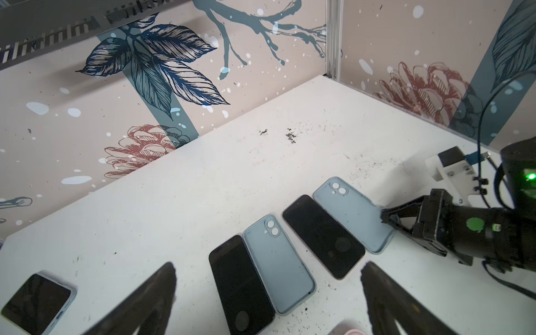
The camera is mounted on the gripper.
The sideways direction that takes the gripper away from the black phone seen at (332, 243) is left.
Best lateral move for the gripper to clear the pale blue case seen at (283, 272): left.
